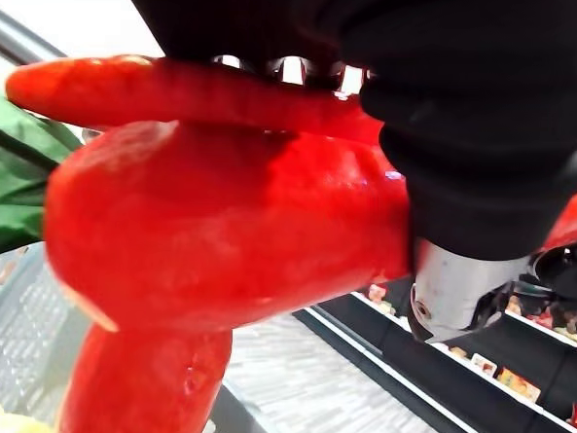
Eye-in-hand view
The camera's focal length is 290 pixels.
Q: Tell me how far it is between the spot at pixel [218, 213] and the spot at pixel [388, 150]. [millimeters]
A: around 43 mm
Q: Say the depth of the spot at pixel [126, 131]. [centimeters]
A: around 7.2 cm
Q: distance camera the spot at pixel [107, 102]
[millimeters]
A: around 77 mm
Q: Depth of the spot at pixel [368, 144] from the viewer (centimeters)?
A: around 9.3 cm
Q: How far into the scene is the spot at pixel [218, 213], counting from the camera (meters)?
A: around 0.066 m
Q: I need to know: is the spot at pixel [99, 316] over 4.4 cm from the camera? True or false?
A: true
